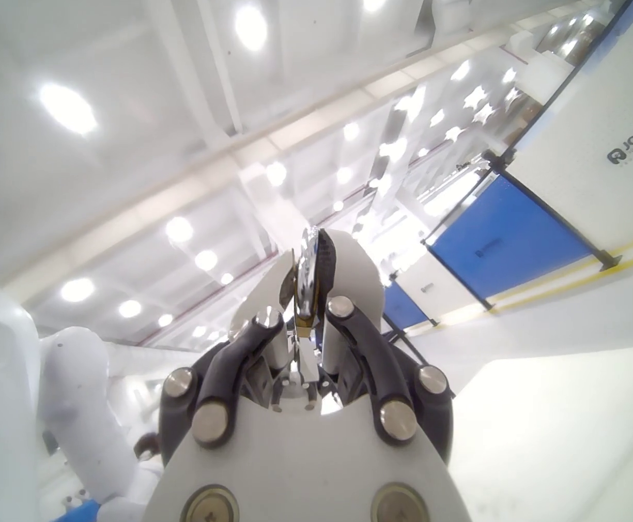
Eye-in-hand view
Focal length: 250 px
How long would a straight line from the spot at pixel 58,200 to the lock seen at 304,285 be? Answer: 14.1 ft.
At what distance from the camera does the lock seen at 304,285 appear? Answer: 0.4 ft.
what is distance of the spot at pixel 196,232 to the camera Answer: 14.3 ft.
